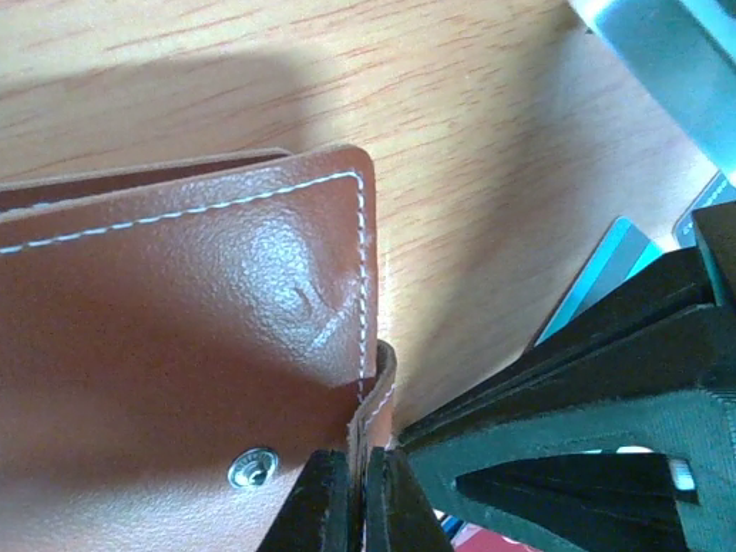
| distance camera to the point at (43, 0) | 7 cm |
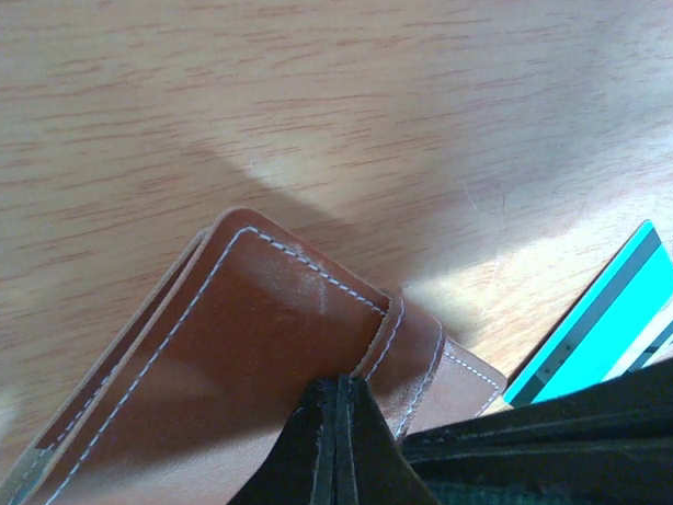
| distance camera to the point at (522, 36) | 10 cm |
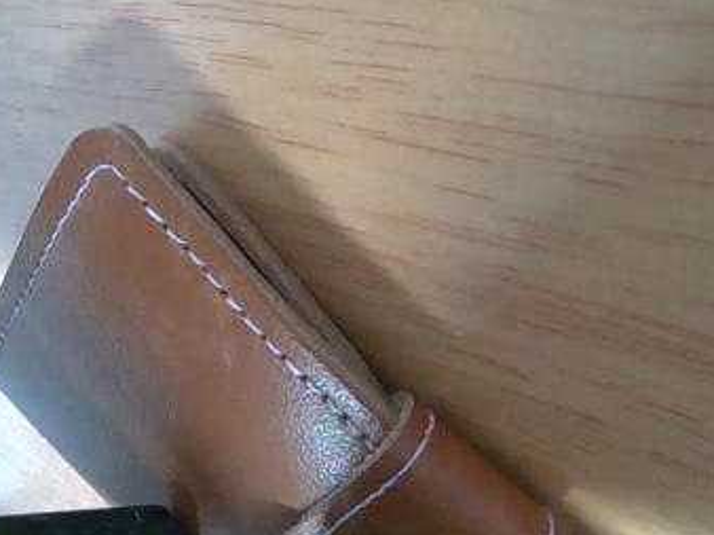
| distance camera to the point at (480, 407) | 9 cm |
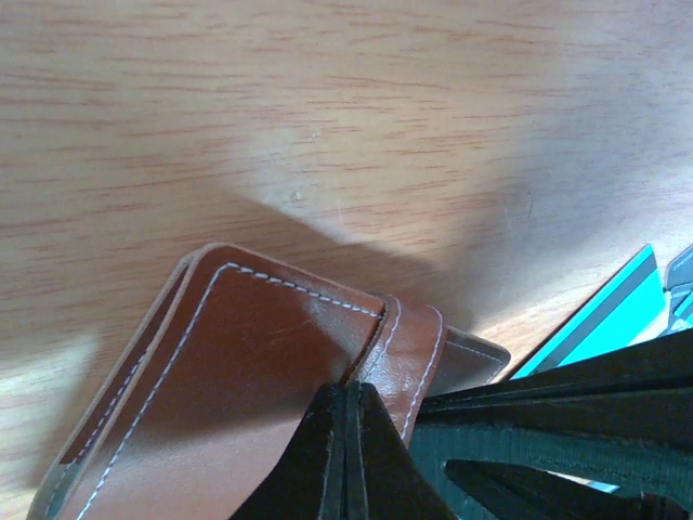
| distance camera to the point at (195, 142) | 7 cm |
